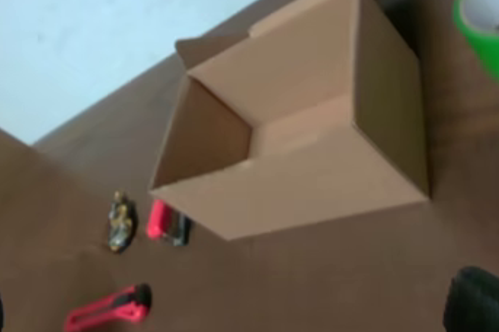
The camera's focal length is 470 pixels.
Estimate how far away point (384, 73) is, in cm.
32.2
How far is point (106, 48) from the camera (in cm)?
81.3
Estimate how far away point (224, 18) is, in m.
0.713
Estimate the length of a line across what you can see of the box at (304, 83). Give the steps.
Physical size: about 21.0 cm
Opposite edges: (178, 99), (418, 70)
Apparent size = sqrt((418 - 178)^2 + (99 - 70)^2) = 242 px
